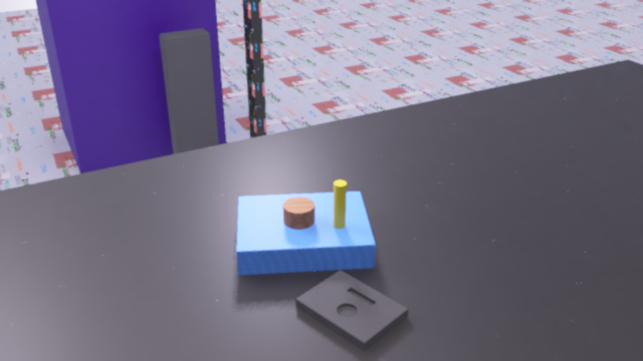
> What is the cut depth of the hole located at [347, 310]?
0.3cm
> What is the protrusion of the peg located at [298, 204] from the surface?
1.9cm
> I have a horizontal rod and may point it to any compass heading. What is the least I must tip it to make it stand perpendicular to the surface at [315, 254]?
0°
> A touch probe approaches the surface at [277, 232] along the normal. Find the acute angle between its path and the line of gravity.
0°
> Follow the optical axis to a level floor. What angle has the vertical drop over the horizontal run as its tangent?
29°
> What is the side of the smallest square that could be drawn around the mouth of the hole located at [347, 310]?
1.8cm
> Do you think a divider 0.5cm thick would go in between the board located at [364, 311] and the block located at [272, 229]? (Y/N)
Y
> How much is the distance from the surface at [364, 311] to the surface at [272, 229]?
13.0cm
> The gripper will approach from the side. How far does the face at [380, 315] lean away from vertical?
90°
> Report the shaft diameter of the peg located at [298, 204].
3.1cm
